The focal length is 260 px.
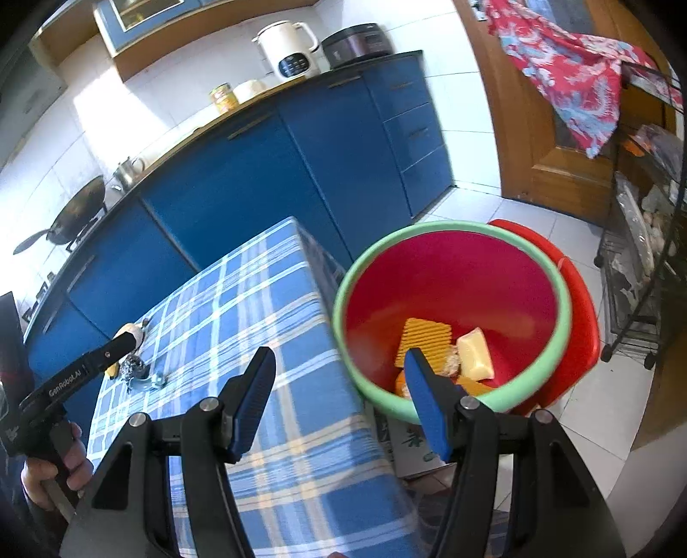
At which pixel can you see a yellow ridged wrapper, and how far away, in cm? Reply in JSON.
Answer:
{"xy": [424, 338], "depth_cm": 39.1}

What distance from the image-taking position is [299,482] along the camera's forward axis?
0.150 meters

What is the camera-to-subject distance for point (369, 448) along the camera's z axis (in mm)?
154

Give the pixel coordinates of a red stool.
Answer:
(575, 301)

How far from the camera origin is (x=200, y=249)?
2.238ft

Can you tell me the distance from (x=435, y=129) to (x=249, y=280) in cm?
118.1

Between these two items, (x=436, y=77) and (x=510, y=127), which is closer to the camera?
(x=510, y=127)

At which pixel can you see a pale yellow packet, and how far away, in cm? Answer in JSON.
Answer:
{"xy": [475, 354], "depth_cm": 38.7}

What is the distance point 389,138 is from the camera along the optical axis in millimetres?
933

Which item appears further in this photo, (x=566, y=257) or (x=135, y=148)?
(x=135, y=148)

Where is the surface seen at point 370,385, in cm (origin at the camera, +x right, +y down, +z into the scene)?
(2.3, 8.3, 20.3)

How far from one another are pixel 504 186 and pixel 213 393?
135.0cm

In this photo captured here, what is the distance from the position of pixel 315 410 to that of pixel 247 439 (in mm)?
128

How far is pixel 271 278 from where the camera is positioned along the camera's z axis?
0.345 metres

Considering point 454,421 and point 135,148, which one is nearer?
point 454,421

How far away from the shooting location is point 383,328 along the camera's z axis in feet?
1.209

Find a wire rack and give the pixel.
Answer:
(639, 257)

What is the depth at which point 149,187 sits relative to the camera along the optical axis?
0.526 meters

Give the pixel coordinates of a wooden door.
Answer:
(554,141)

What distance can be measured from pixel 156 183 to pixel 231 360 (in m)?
0.575

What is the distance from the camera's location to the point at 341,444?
163mm

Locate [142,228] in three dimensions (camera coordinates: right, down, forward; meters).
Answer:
(-0.540, -0.151, 0.552)
